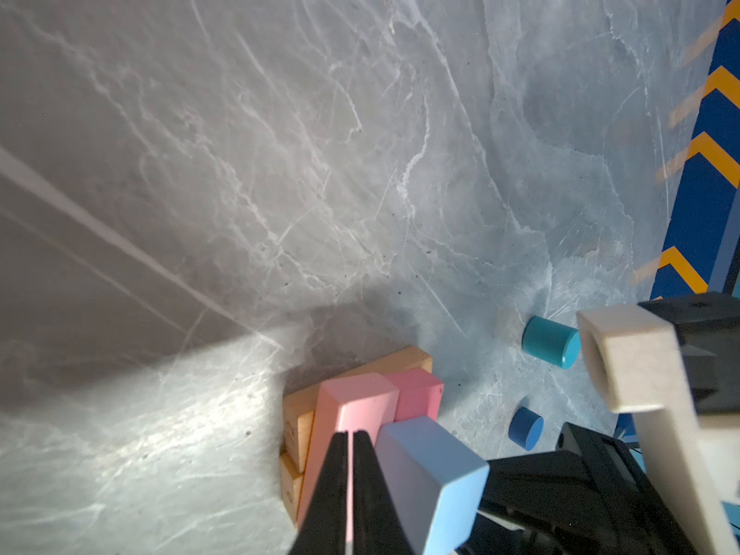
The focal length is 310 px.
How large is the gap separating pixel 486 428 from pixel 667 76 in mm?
378

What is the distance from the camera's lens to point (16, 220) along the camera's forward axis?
68 millimetres

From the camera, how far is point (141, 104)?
78 mm

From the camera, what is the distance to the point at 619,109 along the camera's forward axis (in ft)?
0.904

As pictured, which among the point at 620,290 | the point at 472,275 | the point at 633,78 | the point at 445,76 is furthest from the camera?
the point at 620,290

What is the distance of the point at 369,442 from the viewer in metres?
0.087

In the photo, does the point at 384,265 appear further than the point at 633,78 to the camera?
No

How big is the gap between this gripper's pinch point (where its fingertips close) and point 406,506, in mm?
35

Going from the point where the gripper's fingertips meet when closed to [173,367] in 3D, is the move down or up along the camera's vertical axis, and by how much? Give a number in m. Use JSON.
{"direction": "up", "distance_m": 0.022}

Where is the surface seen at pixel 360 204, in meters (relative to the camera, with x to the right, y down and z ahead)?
(-0.005, -0.029, 0.129)

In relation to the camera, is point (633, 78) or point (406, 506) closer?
point (406, 506)

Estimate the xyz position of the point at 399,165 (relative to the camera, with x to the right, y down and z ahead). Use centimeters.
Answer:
(1.3, -4.6, 13.8)

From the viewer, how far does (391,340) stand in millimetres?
161

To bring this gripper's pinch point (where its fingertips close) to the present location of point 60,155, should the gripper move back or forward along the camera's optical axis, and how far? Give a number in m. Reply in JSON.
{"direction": "back", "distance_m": 0.024}

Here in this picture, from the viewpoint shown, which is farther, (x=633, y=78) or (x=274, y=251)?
(x=633, y=78)

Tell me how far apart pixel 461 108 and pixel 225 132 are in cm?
11.5

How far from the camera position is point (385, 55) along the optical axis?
0.121m

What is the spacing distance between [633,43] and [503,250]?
0.212m

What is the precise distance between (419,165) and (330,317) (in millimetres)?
77

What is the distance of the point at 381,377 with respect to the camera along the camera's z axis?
131 mm

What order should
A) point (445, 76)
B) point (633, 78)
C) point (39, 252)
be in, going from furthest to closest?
1. point (633, 78)
2. point (445, 76)
3. point (39, 252)

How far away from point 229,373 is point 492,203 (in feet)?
0.537

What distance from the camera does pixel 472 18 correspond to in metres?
0.146

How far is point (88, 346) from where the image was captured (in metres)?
0.082

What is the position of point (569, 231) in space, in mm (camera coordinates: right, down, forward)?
(165, -36, 269)

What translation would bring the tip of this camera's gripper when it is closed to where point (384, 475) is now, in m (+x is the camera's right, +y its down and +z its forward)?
(0.012, 0.020, 0.024)

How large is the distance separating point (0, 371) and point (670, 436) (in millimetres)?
201
